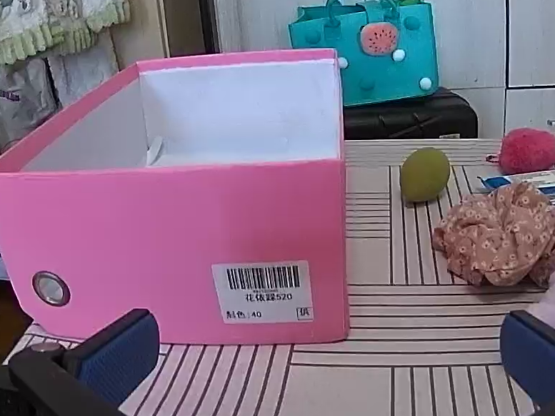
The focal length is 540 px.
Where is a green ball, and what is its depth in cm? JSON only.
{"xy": [423, 174], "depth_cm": 43.4}
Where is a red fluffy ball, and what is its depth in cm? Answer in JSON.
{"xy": [529, 149], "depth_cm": 46.4}
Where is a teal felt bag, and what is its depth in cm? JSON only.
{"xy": [365, 51], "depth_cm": 106.1}
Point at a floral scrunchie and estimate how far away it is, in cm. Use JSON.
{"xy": [501, 236], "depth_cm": 32.4}
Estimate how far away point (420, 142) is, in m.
0.57
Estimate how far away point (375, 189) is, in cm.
47.3
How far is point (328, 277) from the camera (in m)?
0.27
